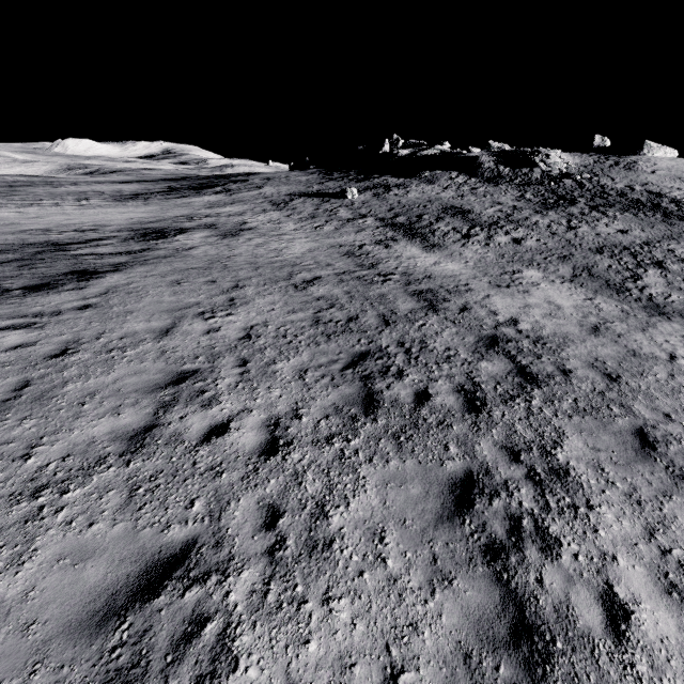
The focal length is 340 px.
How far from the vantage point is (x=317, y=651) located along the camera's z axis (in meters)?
3.33

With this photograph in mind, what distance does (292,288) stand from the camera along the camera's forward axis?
42.0ft

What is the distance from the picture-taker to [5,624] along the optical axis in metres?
3.29

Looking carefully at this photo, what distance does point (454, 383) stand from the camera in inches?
306

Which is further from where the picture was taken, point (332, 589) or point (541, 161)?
point (541, 161)

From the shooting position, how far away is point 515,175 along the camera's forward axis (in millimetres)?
41844

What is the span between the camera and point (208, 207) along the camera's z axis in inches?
1183

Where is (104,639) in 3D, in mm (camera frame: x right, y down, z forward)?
(-2261, 2830, 3252)

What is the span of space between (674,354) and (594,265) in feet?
31.9

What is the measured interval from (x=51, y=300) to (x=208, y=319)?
490 centimetres

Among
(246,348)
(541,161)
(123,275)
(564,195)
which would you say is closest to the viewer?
(246,348)

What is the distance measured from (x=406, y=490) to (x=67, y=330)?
9114mm

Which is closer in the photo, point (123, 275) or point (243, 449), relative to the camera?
point (243, 449)

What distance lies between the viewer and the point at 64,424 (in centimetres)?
575

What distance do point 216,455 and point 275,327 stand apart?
490 cm

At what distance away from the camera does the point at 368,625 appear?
3570 mm

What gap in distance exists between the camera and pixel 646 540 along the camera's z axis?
4.70m

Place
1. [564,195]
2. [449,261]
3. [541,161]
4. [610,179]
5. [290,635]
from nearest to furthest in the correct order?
[290,635], [449,261], [564,195], [610,179], [541,161]

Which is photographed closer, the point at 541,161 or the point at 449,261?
the point at 449,261

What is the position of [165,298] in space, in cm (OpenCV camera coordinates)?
(-571, -140, 1103)

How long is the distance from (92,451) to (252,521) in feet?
9.48

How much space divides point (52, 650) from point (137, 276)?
12.1m

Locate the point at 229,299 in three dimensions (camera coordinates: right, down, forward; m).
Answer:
(-3.74, -1.40, 11.34)
